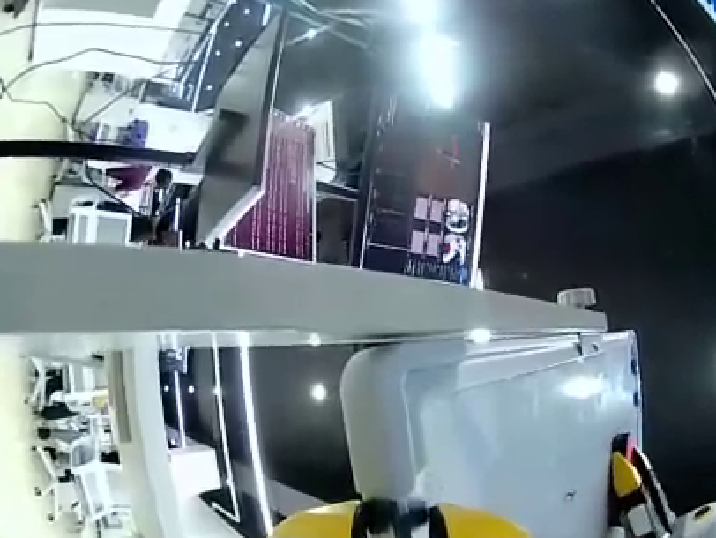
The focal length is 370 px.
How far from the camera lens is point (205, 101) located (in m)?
3.626

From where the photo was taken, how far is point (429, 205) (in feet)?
2.712

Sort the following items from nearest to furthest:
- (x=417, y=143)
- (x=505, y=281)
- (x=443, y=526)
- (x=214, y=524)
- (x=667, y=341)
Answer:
1. (x=443, y=526)
2. (x=417, y=143)
3. (x=667, y=341)
4. (x=505, y=281)
5. (x=214, y=524)

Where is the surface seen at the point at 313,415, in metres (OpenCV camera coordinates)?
(-0.341, 1.028, 2.511)

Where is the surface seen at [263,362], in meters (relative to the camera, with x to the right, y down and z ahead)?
(-0.797, 0.749, 2.970)

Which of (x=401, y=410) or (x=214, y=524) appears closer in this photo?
(x=401, y=410)

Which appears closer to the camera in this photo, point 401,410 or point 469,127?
point 401,410

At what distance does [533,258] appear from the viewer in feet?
6.833

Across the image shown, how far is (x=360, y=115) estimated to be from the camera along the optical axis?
256.3 centimetres

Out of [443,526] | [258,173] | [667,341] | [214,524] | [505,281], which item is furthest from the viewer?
[214,524]

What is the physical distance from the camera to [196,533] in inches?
109.01

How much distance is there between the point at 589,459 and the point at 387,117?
2.576 ft

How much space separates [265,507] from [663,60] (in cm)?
468.0

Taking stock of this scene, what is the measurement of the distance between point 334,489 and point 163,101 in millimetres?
4214

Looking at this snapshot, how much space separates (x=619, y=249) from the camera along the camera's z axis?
1.722 meters

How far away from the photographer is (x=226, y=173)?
0.498 metres

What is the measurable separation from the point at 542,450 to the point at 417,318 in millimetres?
126

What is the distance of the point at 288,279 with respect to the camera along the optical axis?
8.4 cm

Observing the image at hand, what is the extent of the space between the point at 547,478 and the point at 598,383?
14.6 centimetres

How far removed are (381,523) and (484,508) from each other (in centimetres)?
5.8

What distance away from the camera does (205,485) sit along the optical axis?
319.2cm

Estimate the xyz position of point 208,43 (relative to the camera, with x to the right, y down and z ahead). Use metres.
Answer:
(-1.778, -2.656, 3.500)

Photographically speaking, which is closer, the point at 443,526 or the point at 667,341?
the point at 443,526
